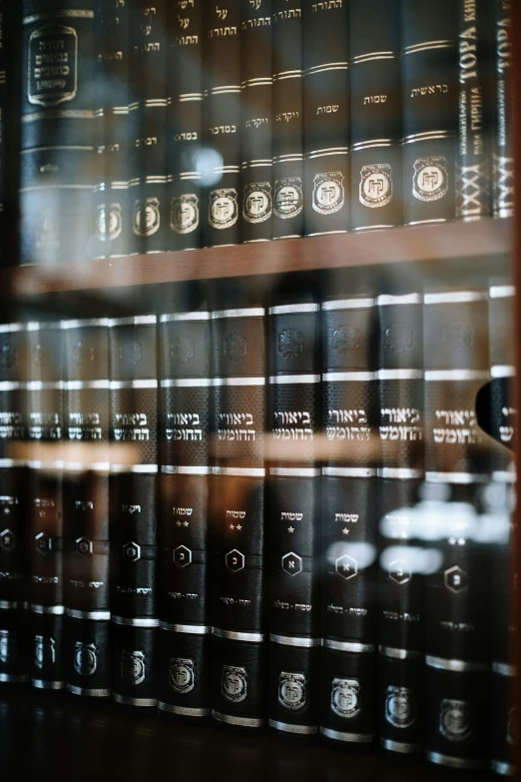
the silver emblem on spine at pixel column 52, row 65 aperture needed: 3.5 cm
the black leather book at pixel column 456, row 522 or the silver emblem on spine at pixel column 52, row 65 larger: the black leather book
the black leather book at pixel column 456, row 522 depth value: 64.4 cm
